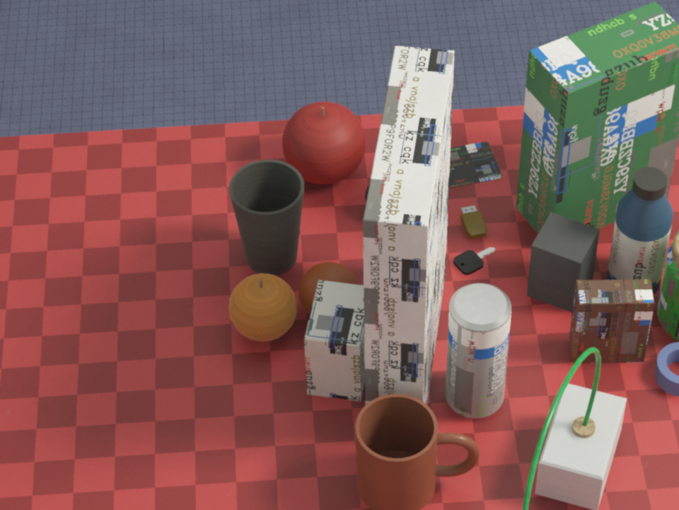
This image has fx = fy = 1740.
Question: In three-dimensional space, how far apart are the block at (561,260) and the box at (407,224)? Reply in plain English.
Answer: A string stretched from the block at (561,260) to the box at (407,224) would measure 0.31 meters.

Question: What's the distance to point (451,156) from the camera position? Reply in plain English.
Answer: In camera coordinates, point (451,156) has a depth of 1.79 meters.

Question: Which is closer to the camera if you compare the plug at (473,222) and the can at (477,350)? Reply in plain English.
Answer: Of the plug at (473,222) and the can at (477,350), the one in front from the camera's view is the can.

Question: please estimate depth for point (428,422)
Reply in plain English.
Answer: Point (428,422) appears at a camera distance of 1.49 meters.

